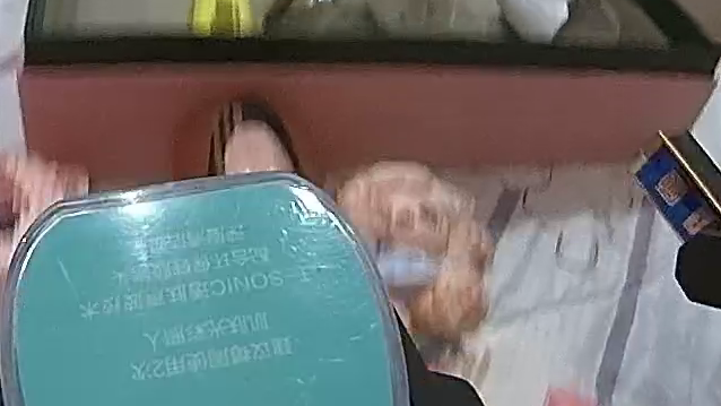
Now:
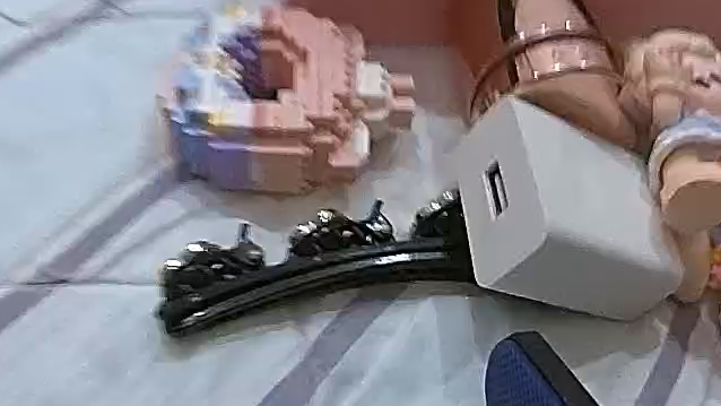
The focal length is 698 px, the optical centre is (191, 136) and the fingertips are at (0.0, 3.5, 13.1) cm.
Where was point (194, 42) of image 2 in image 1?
out of view
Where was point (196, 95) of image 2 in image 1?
out of view
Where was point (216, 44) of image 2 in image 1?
out of view
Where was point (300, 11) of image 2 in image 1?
[32, 157]
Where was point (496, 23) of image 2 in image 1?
[207, 165]
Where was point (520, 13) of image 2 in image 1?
[227, 157]
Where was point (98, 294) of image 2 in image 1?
out of view
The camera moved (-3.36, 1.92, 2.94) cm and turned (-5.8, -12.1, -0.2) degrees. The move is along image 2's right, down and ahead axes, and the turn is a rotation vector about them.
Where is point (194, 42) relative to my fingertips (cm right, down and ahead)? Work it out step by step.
In image 1: out of view, so can't triangulate
Estimated depth ~ 18.2 cm
Right of the camera = (x - centre x) * depth / focal length = (194 - 191) * 18.2 / 698 = 0.1 cm
Down from the camera = (y - centre y) * depth / focal length = (42 - 136) * 18.2 / 698 = -2.5 cm
Offset = (right, down, depth) - fingertips = (0.1, -2.5, 18.2) - (0.0, 3.5, 13.1) = (0.1, -6.0, 5.1) cm
Would the fingertips close on that exact spot? no
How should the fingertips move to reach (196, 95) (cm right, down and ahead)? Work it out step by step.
In image 1: out of view, so can't triangulate
Estimated depth ~ 17.0 cm
Right of the camera = (x - centre x) * depth / focal length = (196 - 191) * 17.0 / 698 = 0.1 cm
Down from the camera = (y - centre y) * depth / focal length = (95 - 136) * 17.0 / 698 = -1.0 cm
Offset = (right, down, depth) - fingertips = (0.1, -1.0, 17.0) - (0.0, 3.5, 13.1) = (0.1, -4.5, 3.9) cm
Would the fingertips close on that exact spot? no
